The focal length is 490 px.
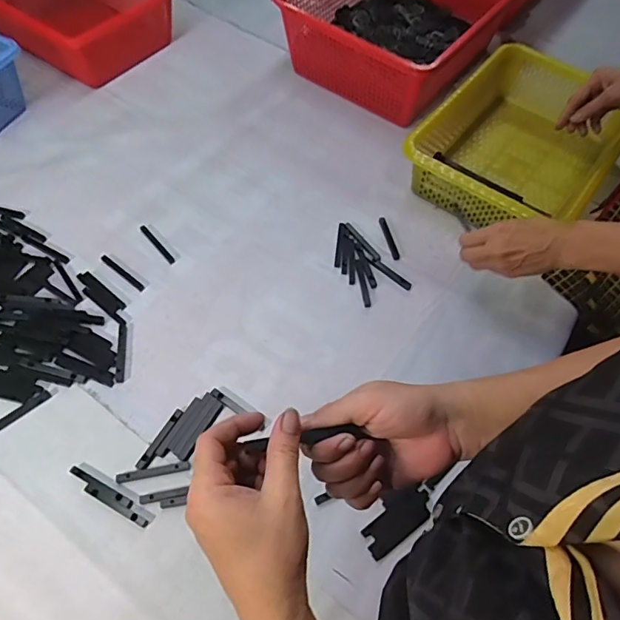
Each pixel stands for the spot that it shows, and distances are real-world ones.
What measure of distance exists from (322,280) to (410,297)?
12.2 centimetres

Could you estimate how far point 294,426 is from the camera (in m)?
0.31

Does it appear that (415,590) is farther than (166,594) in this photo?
No

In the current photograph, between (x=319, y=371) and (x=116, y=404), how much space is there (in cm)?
24.1

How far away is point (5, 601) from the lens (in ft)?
1.53

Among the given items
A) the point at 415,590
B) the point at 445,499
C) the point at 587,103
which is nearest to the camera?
the point at 415,590

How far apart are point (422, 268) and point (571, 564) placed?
505mm

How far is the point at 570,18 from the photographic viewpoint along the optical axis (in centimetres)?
121.5

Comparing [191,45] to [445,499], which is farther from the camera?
[191,45]

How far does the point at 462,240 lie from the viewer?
22.90 inches

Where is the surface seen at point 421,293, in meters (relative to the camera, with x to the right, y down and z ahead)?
(0.153, -0.022, 0.661)

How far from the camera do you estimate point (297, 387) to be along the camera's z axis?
23.11 inches

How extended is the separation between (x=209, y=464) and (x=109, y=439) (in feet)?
1.00

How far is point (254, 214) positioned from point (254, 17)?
1.739 feet

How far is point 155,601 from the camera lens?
46.8cm

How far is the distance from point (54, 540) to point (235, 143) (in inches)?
24.15

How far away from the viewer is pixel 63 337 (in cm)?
60.9

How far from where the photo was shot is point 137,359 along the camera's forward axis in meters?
0.60

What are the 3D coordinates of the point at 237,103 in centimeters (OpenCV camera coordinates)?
(-12.1, -34.9, 84.7)

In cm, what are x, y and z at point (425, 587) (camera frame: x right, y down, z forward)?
(7.7, 18.4, 31.2)

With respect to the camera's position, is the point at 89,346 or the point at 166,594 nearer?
the point at 166,594

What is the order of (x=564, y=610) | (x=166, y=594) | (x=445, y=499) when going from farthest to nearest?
(x=166, y=594)
(x=445, y=499)
(x=564, y=610)

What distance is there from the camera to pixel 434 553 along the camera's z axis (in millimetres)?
336
